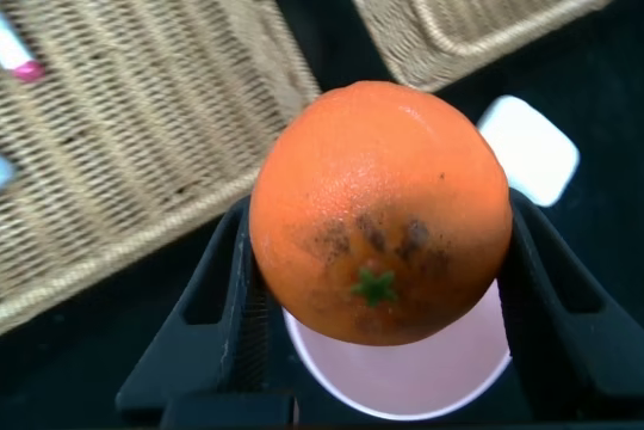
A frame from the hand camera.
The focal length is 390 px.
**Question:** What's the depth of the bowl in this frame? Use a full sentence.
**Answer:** The distance from the camera to the bowl comes out to 8.7 in.

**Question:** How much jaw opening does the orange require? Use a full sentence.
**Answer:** The width of the orange is 2.4 in.

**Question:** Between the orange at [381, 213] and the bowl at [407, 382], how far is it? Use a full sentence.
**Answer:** The actual distance between the bowl at [407, 382] and the orange at [381, 213] is close to 6.9 in.

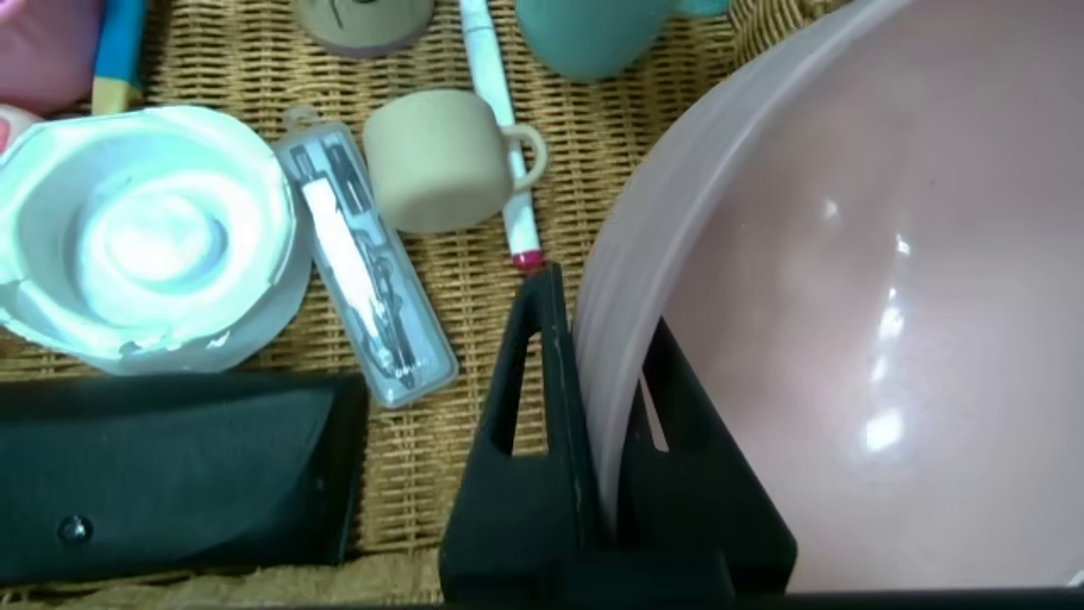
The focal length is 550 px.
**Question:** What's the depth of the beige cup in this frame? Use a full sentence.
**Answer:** The distance from the camera to the beige cup comes out to 8.3 in.

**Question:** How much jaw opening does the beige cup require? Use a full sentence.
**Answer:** The width of the beige cup is 2.9 in.

